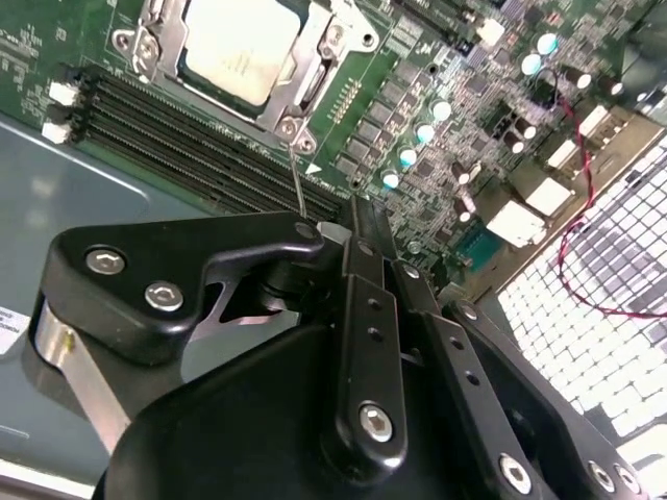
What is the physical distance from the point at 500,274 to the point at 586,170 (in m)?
0.062

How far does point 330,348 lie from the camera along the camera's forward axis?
8.1cm

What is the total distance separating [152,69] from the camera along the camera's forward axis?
186 millimetres

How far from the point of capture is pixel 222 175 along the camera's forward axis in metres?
0.216

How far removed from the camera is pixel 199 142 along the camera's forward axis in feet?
0.678

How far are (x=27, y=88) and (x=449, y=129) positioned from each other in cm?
20.5

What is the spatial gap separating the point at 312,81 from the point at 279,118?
0.023 metres

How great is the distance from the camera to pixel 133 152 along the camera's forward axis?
21.0 centimetres

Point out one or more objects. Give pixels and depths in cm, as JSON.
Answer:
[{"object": "cpu", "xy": [239, 44], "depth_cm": 17.5}]

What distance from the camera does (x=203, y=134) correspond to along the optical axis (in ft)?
0.671

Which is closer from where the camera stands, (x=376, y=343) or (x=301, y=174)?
(x=376, y=343)

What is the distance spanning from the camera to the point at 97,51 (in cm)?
18.6

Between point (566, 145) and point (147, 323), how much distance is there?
192 mm

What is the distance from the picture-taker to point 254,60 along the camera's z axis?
0.179 m

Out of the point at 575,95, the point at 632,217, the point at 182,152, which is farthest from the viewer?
the point at 182,152

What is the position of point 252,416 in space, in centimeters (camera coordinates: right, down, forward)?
(-1.2, 2.5, 6.2)

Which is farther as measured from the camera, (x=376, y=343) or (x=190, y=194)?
(x=190, y=194)

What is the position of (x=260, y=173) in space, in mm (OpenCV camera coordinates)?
(-37, -39, 215)
